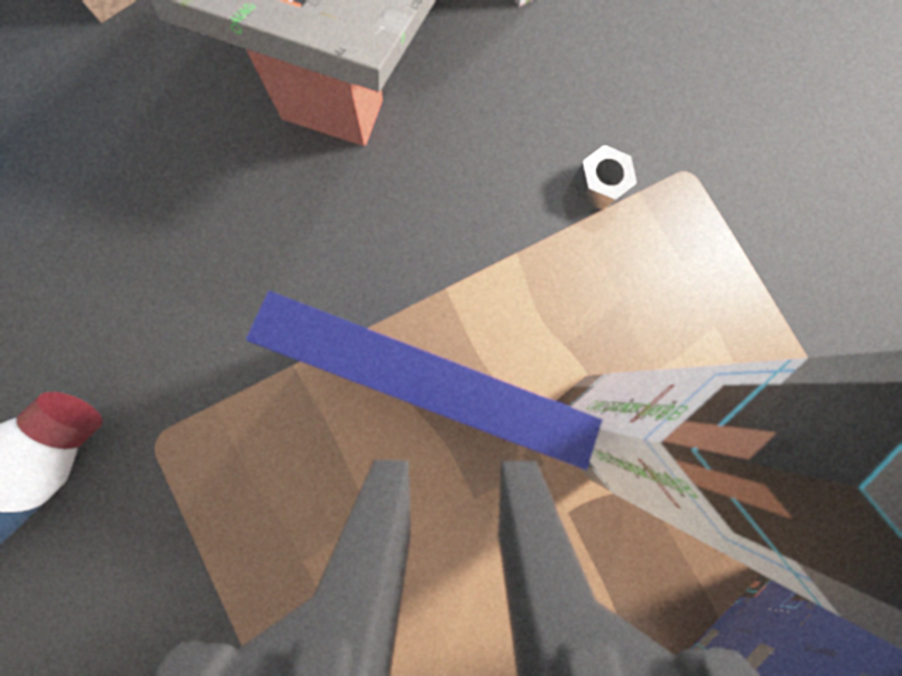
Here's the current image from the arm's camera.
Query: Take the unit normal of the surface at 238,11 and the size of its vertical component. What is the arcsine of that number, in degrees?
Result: 71
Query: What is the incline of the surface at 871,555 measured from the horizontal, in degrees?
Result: 90
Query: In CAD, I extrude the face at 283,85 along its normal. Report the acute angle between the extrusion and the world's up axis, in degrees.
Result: 90
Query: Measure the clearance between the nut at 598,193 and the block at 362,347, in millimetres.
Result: 145
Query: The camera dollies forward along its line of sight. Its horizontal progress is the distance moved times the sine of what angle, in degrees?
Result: 9
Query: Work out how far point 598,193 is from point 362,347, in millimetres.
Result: 194
